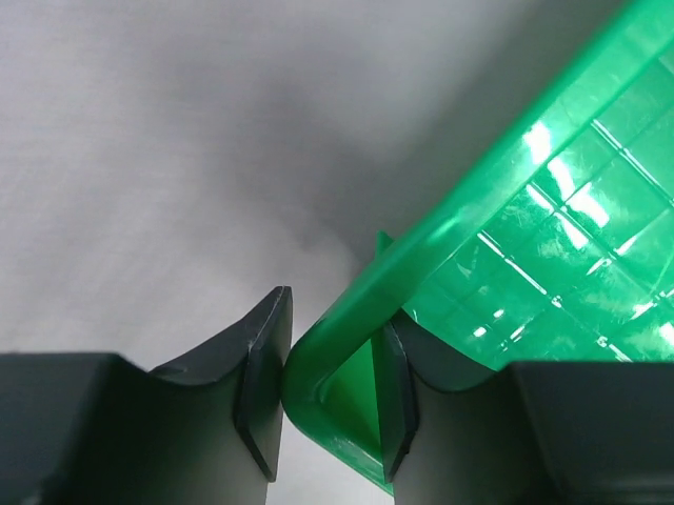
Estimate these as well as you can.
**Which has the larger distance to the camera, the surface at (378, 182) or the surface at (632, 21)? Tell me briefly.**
Probably the surface at (378, 182).

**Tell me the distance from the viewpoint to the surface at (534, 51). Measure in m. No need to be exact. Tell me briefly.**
Around 0.14m.

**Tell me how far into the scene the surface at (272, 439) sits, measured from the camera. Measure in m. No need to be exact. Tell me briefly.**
Maybe 0.11m.

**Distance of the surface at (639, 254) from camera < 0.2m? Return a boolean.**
True

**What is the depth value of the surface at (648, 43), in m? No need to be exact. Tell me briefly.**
0.09m or so.

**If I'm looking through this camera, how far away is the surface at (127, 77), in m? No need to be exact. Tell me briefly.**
I'd say 0.15m.

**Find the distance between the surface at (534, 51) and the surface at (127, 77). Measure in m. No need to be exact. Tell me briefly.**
0.15m or so.

